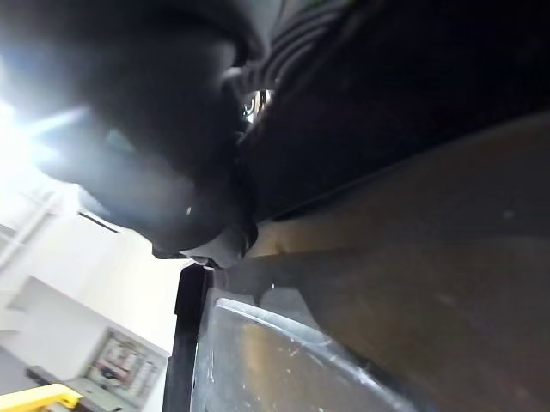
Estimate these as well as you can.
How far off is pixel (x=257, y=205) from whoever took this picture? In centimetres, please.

Roughly 11.1 cm

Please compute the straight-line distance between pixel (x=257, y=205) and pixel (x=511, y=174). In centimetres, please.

Roughly 8.0 cm

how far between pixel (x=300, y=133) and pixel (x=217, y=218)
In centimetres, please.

Roughly 4.1 cm

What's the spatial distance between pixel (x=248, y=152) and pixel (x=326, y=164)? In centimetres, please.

Roughly 2.9 cm

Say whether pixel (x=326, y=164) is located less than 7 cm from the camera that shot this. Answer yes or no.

No

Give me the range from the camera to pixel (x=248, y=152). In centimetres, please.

Roughly 9.6 cm

